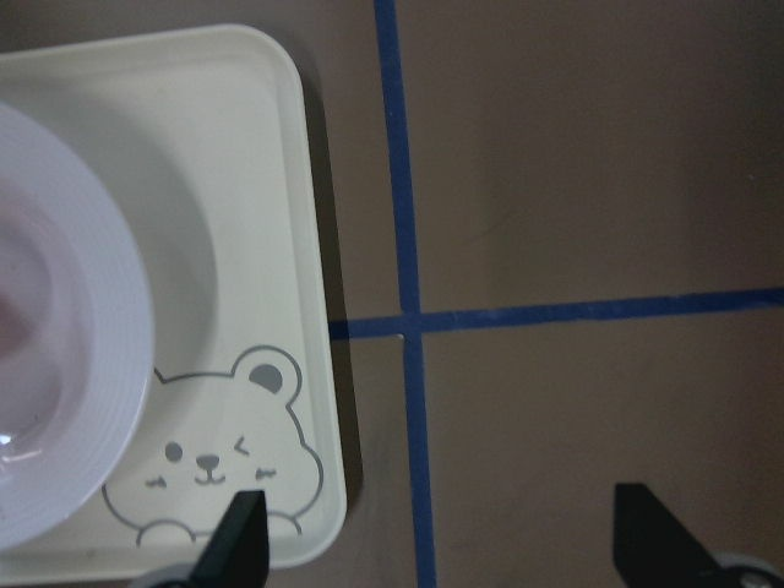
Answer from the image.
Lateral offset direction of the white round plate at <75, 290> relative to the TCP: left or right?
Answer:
left
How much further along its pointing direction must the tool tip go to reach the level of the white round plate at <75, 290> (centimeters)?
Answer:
about 13.7 cm
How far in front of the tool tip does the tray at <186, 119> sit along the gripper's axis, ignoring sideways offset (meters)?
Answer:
about 0.141 m
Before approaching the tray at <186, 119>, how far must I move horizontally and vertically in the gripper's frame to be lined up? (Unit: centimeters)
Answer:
11.7 cm left / 13.1 cm up
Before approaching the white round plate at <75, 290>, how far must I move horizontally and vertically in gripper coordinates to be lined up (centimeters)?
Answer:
17.6 cm left / 4.4 cm up
